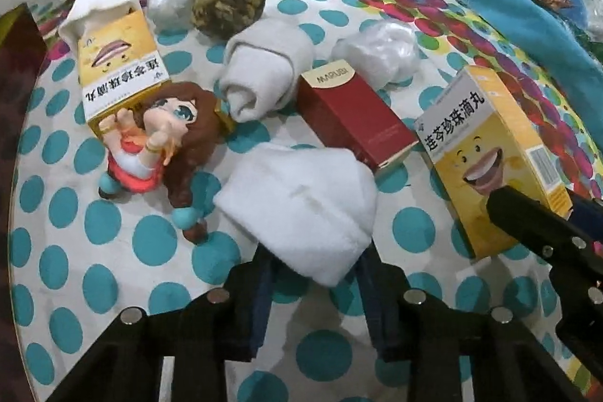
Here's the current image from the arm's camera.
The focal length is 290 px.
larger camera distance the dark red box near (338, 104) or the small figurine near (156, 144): dark red box
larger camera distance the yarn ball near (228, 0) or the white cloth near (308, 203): yarn ball
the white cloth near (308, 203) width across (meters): 0.056
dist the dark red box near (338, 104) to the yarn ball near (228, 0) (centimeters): 9.9
